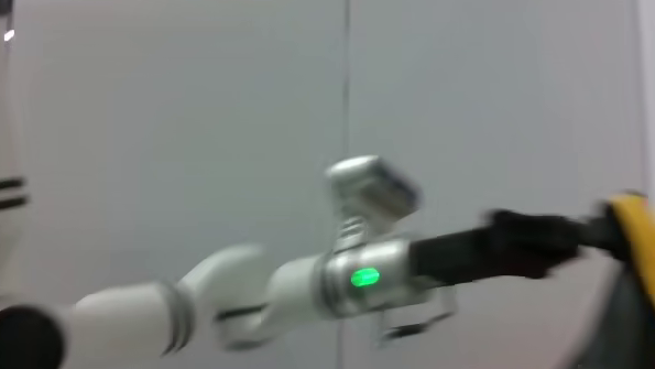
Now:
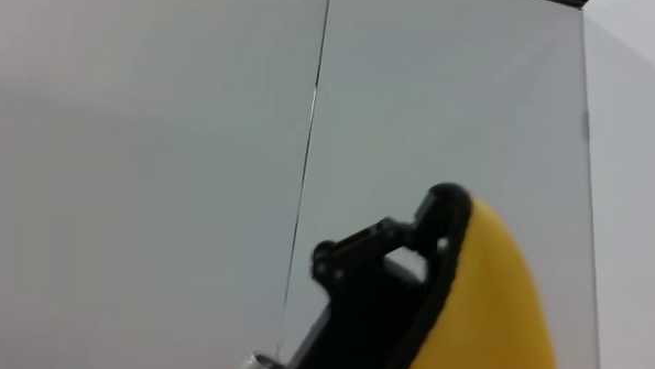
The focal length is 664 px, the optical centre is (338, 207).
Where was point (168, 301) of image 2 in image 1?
[237, 192]
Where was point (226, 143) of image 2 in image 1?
[263, 39]
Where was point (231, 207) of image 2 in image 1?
[278, 100]
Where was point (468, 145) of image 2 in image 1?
[498, 2]
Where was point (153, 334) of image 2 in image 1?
[229, 222]
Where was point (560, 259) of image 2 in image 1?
[598, 103]
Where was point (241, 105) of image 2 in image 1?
out of view
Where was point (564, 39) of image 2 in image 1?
out of view
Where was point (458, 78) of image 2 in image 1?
out of view
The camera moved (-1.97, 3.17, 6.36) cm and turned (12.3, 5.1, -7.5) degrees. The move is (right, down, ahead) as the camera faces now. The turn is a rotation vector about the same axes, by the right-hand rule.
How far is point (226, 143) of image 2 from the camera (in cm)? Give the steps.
Match in image 1: (263, 39)
Lens distortion: small
With the camera's turn undone = (263, 39) rotated by (-12.3, -5.1, 7.5) degrees = (219, 172)
Shift in y = 172 - 143 = 29 px
Pixels from centre = 172 - 207 = -35 px
Depth = (focal length * move down - pixels from centre * move ahead) / shift = (664 * 3.17 - (-35) * 6.36) / 29 = (2104.88 - (-222.6)) / 29 = 2327.48 / 29 = 80.3 cm
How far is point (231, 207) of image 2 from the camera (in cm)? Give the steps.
Match in image 1: (278, 100)
Lens distortion: small
With the camera's turn undone = (278, 100) rotated by (-12.3, -5.1, 7.5) degrees = (224, 232)
Shift in y = 232 - 207 = 25 px
Pixels from centre = 232 - 207 = 25 px
Depth = (focal length * move down - pixels from centre * move ahead) / shift = (664 * 3.17 - 25 * 6.36) / 25 = (2104.88 - 159) / 25 = 1945.88 / 25 = 77.8 cm
